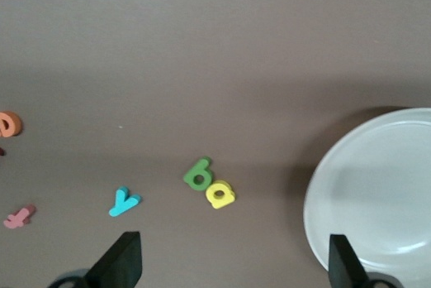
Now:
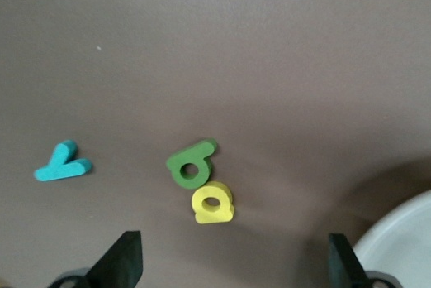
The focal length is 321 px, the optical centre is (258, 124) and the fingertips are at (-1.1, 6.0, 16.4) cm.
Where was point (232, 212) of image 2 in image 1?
[233, 195]
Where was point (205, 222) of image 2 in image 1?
[219, 207]
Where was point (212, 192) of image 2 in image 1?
[217, 187]
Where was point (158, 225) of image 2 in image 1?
[193, 218]
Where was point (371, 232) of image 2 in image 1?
[316, 172]
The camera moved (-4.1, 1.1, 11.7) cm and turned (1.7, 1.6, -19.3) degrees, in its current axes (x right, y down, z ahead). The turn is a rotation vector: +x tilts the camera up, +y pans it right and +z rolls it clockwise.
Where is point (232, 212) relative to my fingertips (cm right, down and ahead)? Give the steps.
In image 1: (233, 195)
Lens distortion: small
Corrected for the turn = (233, 195) rotated by (-1.7, -1.6, 19.3) degrees = (200, 191)
Shift in x = 200 - 232 = -32 px
Pixels from centre = 200 - 258 = -58 px
Depth = (focal length × move right - pixels from centre × move ahead) / shift = (321 × (-4.1) - (-58) × 11.7) / (-32) = (-1316.1 - (-678.6)) / (-32) = -637.5 / (-32) = 19.9 cm
Right of the camera = (x - centre x) × depth / focal length = (232 - 258) × 19.9 / 321 = -1.6 cm
Down from the camera = (y - centre y) × depth / focal length = (212 - 124) × 19.9 / 321 = 5.5 cm
Offset = (right, down, depth) - fingertips = (-1.6, 5.5, 19.9) - (-1.1, 6.0, 16.4) = (-0.5, -0.5, 3.5) cm
Between the fingers? no
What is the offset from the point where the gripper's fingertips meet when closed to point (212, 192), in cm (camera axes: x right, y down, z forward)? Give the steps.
In image 1: (217, 187)
Lens distortion: small
Corrected for the turn = (217, 187) rotated by (-1.7, -1.6, 19.3) degrees = (187, 178)
Shift in x = 187 - 212 = -25 px
Pixels from centre = 187 - 258 = -71 px
Depth = (focal length × move right - pixels from centre × move ahead) / shift = (321 × (-4.1) - (-71) × 11.7) / (-25) = (-1316.1 - (-830.7)) / (-25) = -485.4 / (-25) = 19.4 cm
Right of the camera = (x - centre x) × depth / focal length = (212 - 258) × 19.4 / 321 = -2.8 cm
Down from the camera = (y - centre y) × depth / focal length = (192 - 124) × 19.4 / 321 = 4.1 cm
Offset = (right, down, depth) - fingertips = (-2.8, 4.1, 19.4) - (-1.1, 6.0, 16.4) = (-1.7, -1.9, 3.0) cm
Between the fingers? no
